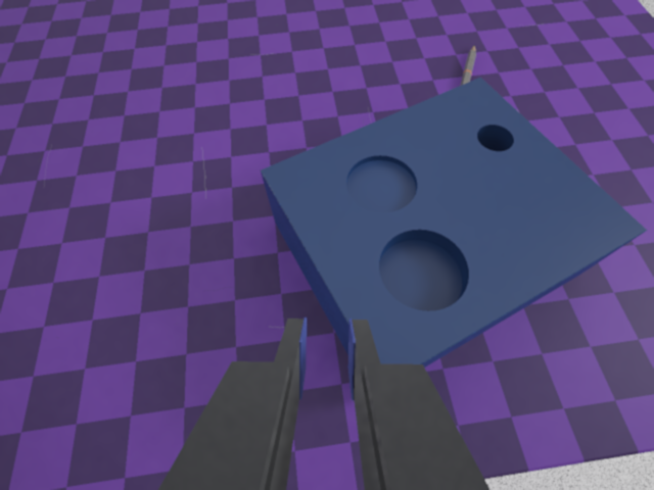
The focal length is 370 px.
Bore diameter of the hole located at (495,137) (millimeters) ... 26
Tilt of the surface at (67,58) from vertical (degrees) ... 90
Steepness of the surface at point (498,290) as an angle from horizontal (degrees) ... 0
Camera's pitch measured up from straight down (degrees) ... 27
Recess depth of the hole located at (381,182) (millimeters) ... 5
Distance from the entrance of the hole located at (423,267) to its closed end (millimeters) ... 14
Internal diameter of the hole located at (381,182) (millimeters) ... 47
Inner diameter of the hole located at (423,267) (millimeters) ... 53
